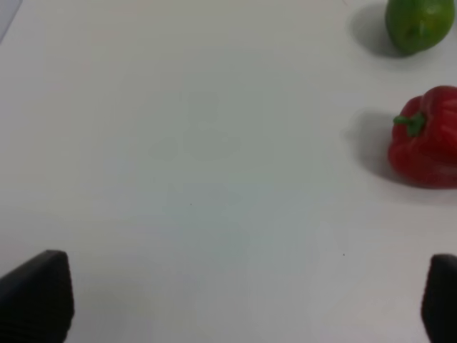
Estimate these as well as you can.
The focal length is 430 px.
Locate the lime and estimate the distance from the camera (cm).
(420, 21), 41.6 centimetres
